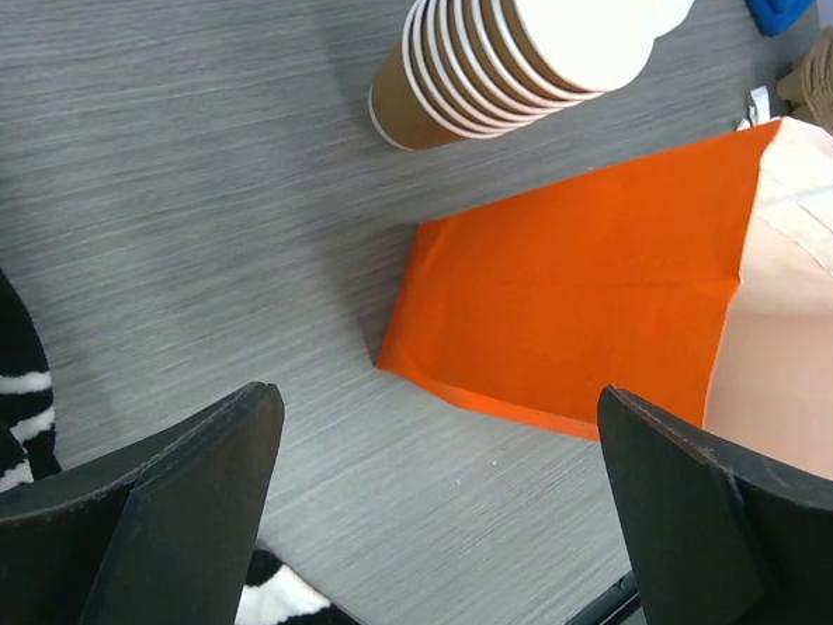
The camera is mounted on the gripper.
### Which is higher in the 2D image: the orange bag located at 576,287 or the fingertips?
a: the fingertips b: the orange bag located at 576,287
b

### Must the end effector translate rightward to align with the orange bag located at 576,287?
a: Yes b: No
a

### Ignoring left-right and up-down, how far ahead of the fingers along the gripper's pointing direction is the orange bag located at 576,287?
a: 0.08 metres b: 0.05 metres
a

